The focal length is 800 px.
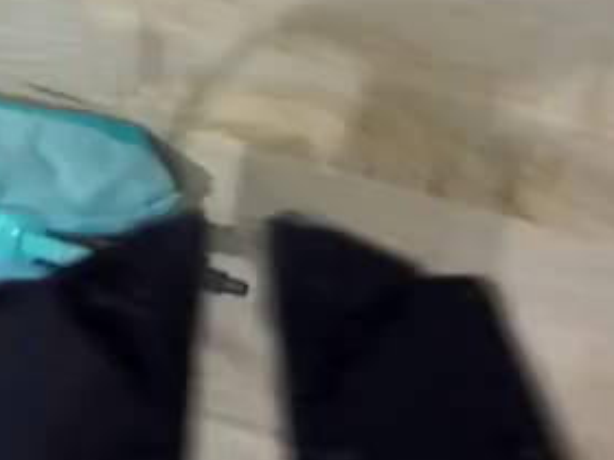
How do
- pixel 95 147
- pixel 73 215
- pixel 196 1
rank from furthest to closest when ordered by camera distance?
pixel 196 1 → pixel 95 147 → pixel 73 215

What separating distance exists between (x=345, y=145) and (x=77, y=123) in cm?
12.3

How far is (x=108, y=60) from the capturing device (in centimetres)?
36.7

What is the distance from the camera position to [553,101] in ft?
1.232

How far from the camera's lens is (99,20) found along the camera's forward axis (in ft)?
1.193

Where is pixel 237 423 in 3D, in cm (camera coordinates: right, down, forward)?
(-3.5, 9.5, 39.9)

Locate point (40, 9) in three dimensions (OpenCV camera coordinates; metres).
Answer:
(-0.125, -0.104, 0.362)

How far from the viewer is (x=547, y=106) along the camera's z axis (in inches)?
14.79

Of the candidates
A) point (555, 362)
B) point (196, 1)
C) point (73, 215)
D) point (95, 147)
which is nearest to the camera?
point (73, 215)

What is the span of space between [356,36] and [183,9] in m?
0.081

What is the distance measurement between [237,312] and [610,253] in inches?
6.93

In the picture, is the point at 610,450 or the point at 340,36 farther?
the point at 610,450

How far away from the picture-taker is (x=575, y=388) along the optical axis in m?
0.399

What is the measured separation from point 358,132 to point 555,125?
9.0 cm

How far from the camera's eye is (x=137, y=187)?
0.333 m

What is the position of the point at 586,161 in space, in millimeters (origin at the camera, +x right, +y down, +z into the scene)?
(127, -32, 381)

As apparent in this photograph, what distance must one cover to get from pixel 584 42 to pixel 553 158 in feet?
0.177

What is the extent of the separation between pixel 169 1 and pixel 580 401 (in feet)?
0.889

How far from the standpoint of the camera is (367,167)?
1.243 feet

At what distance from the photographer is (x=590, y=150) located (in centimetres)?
38.0

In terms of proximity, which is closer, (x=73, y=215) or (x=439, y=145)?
(x=73, y=215)

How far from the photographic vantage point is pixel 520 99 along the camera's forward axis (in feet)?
1.230

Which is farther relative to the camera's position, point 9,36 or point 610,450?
point 610,450
